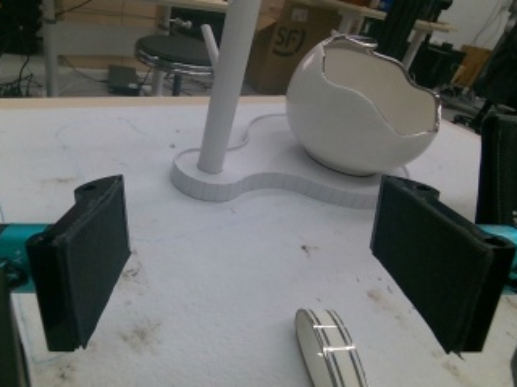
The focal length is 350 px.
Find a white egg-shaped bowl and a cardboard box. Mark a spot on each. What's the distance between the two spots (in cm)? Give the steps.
White egg-shaped bowl: at (364, 116), depth ≈ 26.4 cm
Cardboard box: at (285, 39), depth ≈ 245.5 cm
Offset across the image ≈ 108.3 cm
Depth offset = 245.5 - 26.4 = 219.1 cm
Straight-line distance = sqrt(offset across the image^2 + depth offset^2) = sqrt(108.3^2 + 219.1^2) = 244.4 cm
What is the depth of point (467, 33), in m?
3.345
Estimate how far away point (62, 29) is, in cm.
161.0
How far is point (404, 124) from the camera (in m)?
0.338
